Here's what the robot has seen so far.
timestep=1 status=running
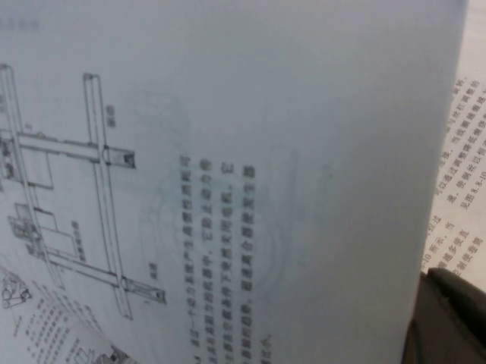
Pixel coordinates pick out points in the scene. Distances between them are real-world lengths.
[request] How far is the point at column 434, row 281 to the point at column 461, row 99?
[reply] 0.124 m.
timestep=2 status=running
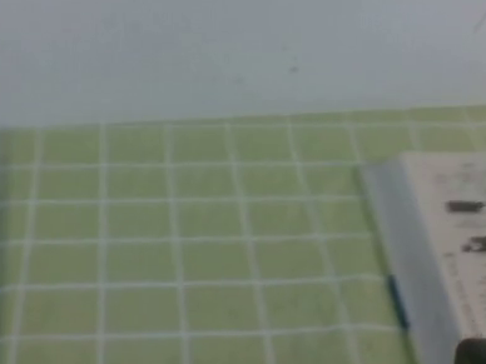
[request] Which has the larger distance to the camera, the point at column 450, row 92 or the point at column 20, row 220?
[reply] The point at column 450, row 92.
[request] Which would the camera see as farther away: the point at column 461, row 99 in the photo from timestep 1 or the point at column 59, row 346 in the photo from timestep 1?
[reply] The point at column 59, row 346 in the photo from timestep 1.
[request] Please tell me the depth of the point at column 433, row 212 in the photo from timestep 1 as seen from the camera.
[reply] 0.187 m.
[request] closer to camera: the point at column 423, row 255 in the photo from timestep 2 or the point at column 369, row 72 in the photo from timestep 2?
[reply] The point at column 423, row 255 in the photo from timestep 2.
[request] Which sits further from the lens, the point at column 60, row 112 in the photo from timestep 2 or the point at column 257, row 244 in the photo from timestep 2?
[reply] The point at column 60, row 112 in the photo from timestep 2.
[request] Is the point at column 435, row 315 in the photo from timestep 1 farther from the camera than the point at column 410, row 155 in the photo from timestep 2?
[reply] No.
